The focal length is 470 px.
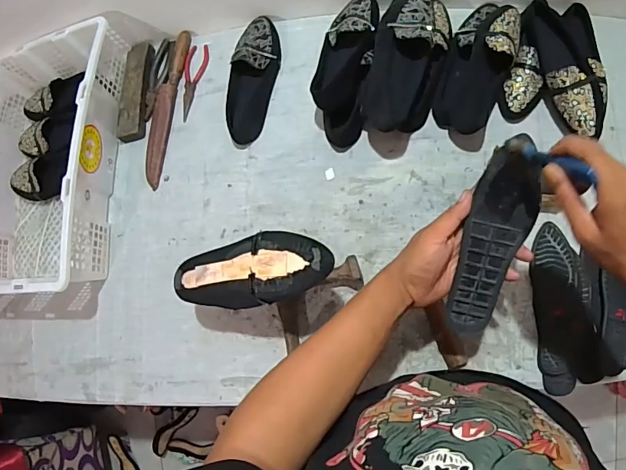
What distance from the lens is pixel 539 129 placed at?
0.705 m

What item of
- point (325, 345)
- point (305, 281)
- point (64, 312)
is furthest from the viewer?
point (64, 312)

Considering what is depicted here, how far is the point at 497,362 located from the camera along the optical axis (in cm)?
66.1

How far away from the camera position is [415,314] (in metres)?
0.692

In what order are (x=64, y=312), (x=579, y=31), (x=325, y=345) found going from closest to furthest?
(x=325, y=345)
(x=579, y=31)
(x=64, y=312)

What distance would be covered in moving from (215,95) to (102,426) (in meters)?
1.257

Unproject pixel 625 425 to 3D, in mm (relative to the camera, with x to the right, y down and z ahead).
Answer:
(1002, 621, 1203)

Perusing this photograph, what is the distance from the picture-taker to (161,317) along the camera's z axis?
0.780 m

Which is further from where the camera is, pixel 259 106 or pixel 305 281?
pixel 259 106

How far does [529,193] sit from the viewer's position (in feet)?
1.530

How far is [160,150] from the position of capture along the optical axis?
0.818m

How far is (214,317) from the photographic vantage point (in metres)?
0.757

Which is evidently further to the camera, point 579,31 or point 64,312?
point 64,312

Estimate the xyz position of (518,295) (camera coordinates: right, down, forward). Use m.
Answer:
(0.314, 0.091, 0.673)

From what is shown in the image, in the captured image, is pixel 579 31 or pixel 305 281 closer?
pixel 305 281

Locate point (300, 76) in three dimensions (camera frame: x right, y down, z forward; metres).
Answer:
(-0.031, -0.273, 0.790)

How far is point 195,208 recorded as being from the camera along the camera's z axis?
2.582ft

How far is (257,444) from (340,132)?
1.624 feet

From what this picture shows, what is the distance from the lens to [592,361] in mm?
609

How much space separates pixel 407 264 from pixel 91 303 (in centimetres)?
62.4

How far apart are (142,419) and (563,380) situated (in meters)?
1.382

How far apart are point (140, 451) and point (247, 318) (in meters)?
1.085

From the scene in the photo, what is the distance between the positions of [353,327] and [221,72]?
22.70 inches
